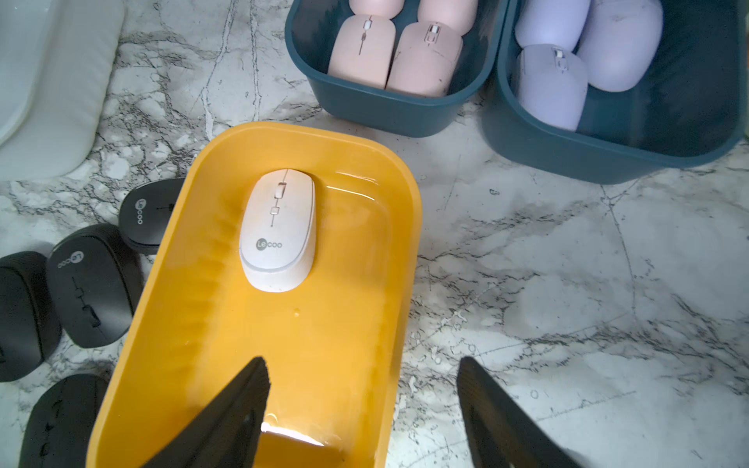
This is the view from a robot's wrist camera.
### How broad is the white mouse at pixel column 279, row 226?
0.059 m

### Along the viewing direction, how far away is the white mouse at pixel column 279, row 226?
0.209 m

